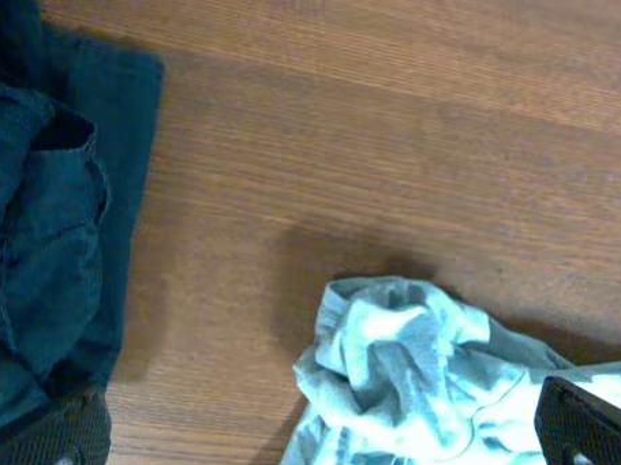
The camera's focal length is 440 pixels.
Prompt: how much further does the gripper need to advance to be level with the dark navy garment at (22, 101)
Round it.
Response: 6 inches

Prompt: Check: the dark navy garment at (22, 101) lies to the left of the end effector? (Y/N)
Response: Y

